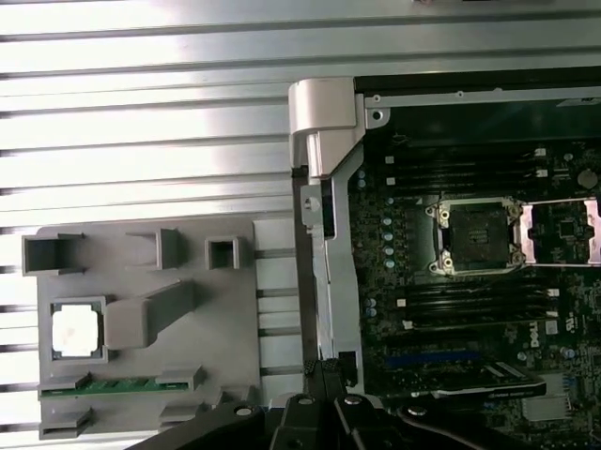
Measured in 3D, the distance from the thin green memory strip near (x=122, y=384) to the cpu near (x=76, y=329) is 69 mm.
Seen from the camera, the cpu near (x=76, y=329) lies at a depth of 353 mm.
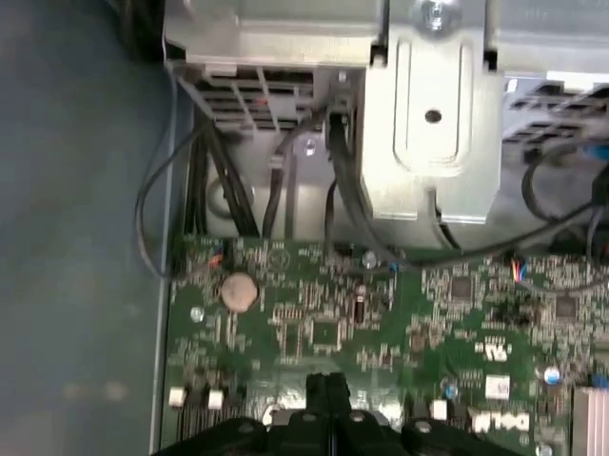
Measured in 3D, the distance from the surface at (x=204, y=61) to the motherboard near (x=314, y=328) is 143 mm.
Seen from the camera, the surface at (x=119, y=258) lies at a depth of 161 mm.
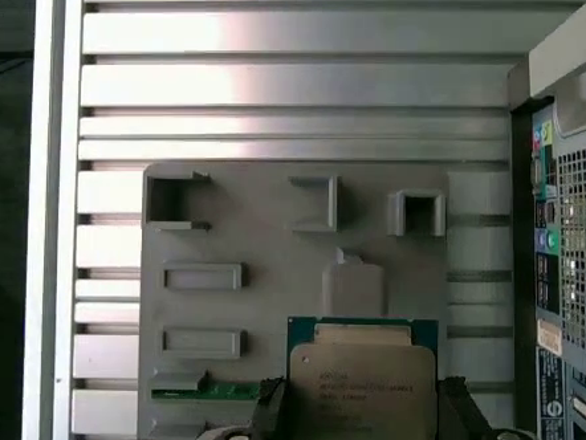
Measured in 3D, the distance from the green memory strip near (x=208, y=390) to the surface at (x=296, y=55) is 245 mm.
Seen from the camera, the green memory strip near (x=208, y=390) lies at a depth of 367 mm.
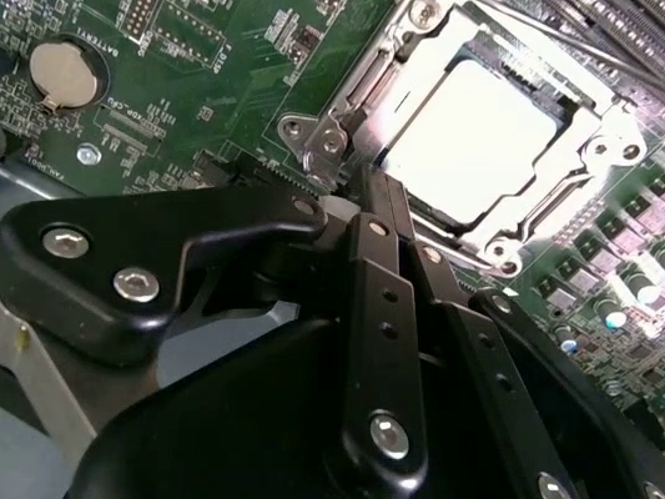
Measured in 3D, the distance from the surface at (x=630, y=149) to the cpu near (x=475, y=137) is 54 mm.
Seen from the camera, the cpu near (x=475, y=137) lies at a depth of 148 mm.
